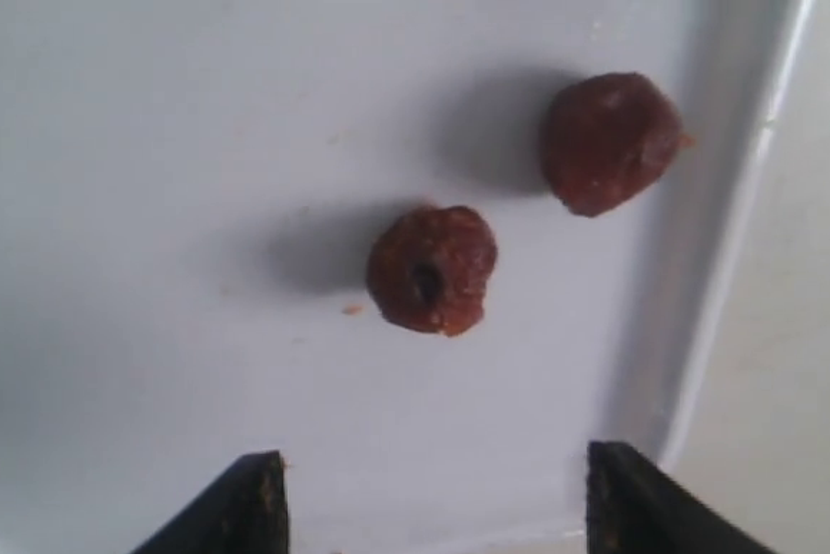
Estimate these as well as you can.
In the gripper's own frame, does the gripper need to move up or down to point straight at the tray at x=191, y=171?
up
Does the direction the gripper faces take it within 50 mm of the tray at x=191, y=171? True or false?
false
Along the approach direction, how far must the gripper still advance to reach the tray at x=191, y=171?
4 cm
